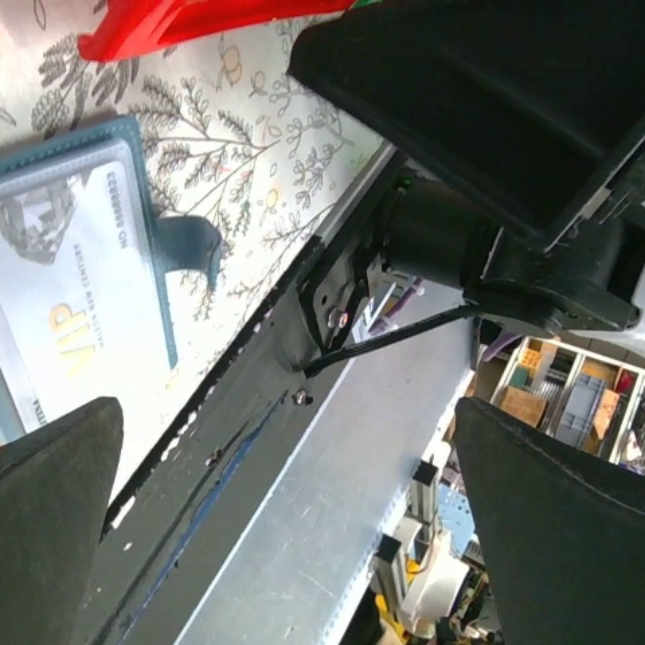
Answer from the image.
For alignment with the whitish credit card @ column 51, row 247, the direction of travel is left.
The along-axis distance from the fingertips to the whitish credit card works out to 0.04 m.
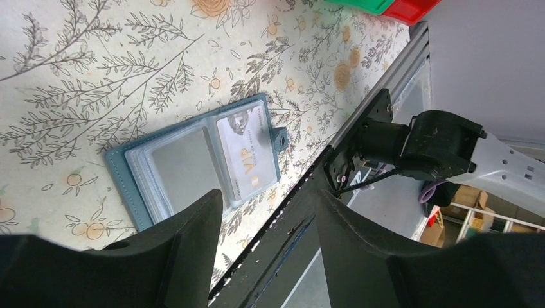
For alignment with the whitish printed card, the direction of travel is left.
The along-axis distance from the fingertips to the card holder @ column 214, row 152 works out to 0.08 m.
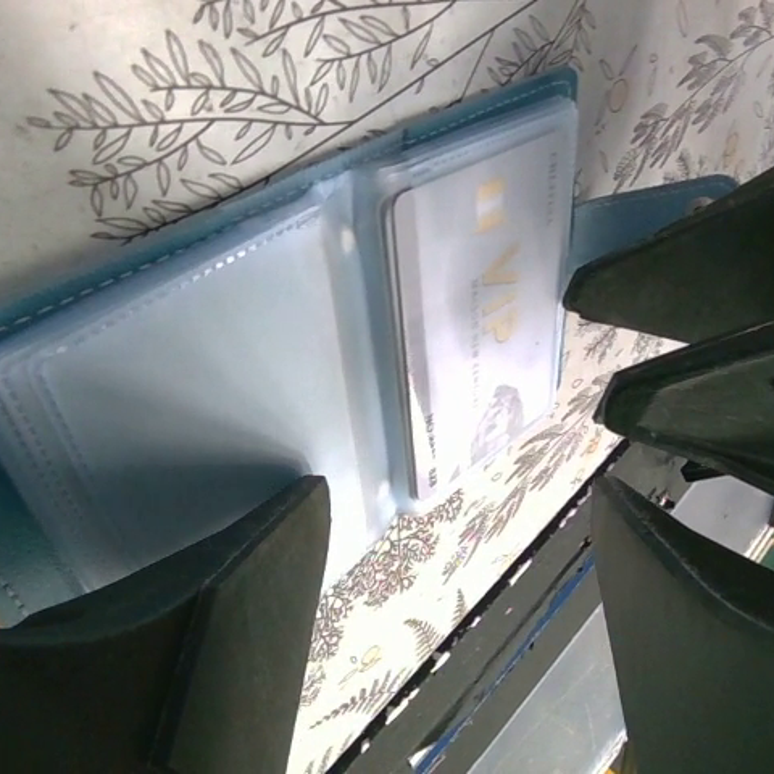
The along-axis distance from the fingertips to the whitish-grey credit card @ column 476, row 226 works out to 0.04 m.
